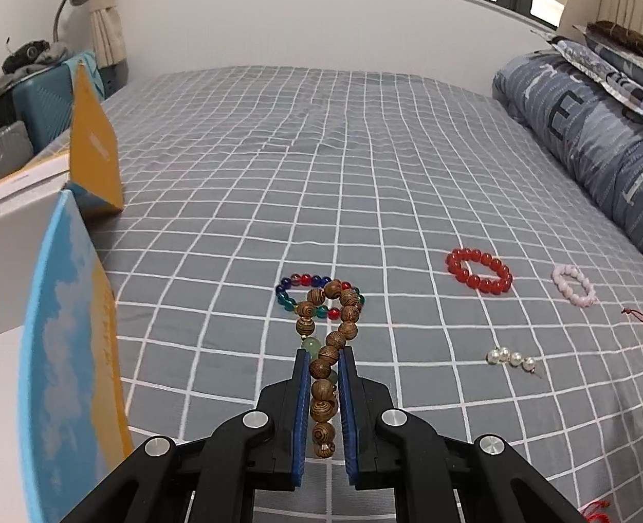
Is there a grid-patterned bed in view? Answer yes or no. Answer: Yes
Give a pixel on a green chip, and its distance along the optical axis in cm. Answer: Not found
